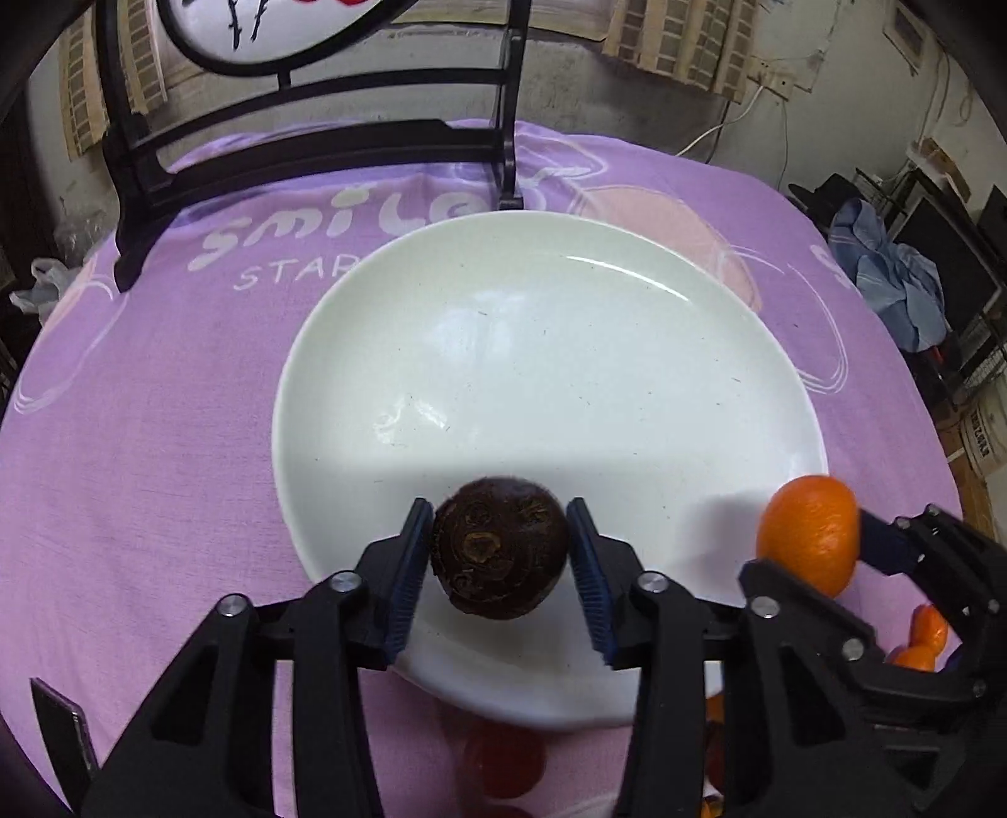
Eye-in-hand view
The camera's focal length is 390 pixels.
What vertical direction in the picture is the wrinkled brown fruit at x=501, y=538 from the white plate at x=564, y=353, up or down? -> Down.
Using the white plate at x=564, y=353 as the baseline, is the wrinkled brown fruit at x=501, y=538 closer to the camera or farther from it? -> Closer.
